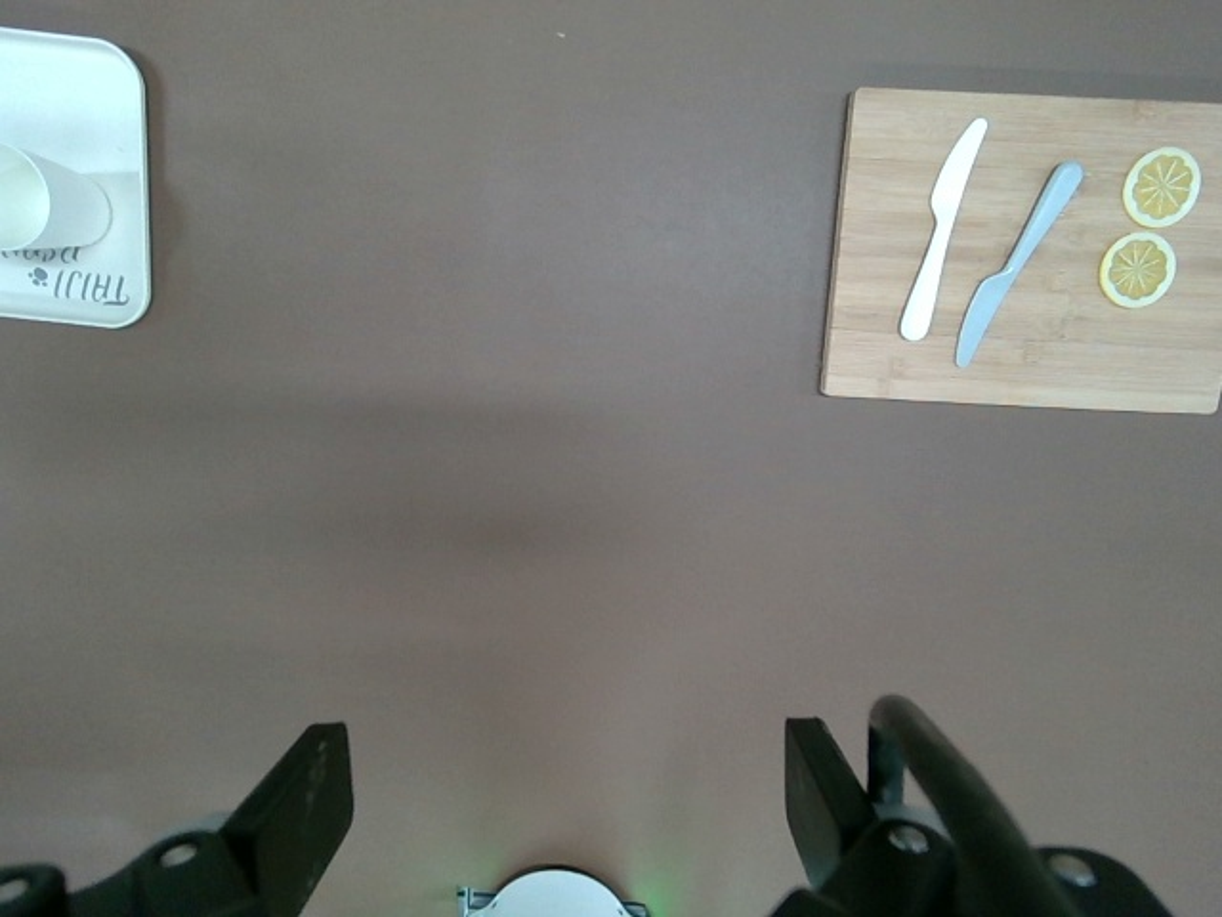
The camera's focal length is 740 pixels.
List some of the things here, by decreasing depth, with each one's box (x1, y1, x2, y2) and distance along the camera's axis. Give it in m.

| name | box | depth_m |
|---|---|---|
| wooden cutting board | [821, 88, 1222, 413] | 0.601 |
| lemon slice | [1100, 231, 1176, 309] | 0.588 |
| white tray | [0, 29, 151, 329] | 0.579 |
| white knife | [899, 118, 987, 342] | 0.579 |
| lemon slice | [1123, 147, 1201, 227] | 0.576 |
| light blue knife | [955, 160, 1085, 367] | 0.570 |
| white cup | [0, 143, 111, 250] | 0.525 |

